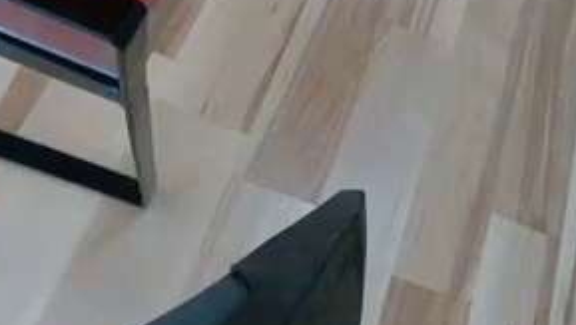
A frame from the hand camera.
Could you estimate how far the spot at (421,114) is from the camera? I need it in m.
0.345 m from the camera.
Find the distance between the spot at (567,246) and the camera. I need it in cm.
About 33.6 cm from the camera.
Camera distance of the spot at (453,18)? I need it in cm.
Roughly 37.1 cm.
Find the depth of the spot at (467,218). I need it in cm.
Maybe 33.1 cm.
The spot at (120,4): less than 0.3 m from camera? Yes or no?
Yes.
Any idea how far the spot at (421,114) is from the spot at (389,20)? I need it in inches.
About 2.3 in, straight-line.
